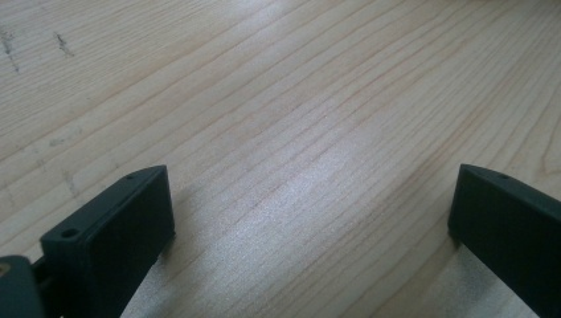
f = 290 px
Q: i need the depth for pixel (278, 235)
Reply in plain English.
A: Pixel (278, 235) lies at roughly 10.0 centimeters from the camera.
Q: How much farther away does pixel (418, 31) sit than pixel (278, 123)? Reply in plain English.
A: Pixel (418, 31) sits deeper in the scene than pixel (278, 123), by 2.1 centimeters.
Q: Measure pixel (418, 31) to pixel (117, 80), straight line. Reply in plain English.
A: The Euclidean distance from pixel (418, 31) to pixel (117, 80) measures 14.2 centimeters.
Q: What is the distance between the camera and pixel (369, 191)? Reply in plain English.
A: Pixel (369, 191) sits 10.7 centimeters from the camera.
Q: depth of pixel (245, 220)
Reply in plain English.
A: Pixel (245, 220) appears at a camera distance of 10.2 centimeters.
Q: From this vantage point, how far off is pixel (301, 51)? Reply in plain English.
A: The distance from the camera to pixel (301, 51) comes out to 13.3 centimeters.
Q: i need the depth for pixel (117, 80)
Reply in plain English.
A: By my estimate, pixel (117, 80) is 12.6 centimeters from the camera.
